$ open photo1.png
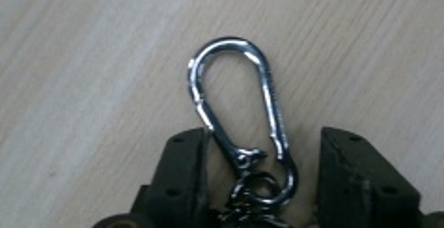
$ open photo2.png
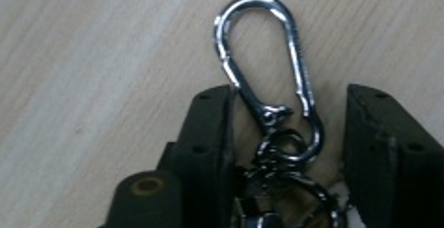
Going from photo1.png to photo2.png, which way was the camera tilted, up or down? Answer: down
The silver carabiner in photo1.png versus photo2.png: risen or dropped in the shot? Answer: dropped
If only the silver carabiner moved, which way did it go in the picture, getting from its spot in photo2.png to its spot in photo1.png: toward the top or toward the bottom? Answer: toward the bottom
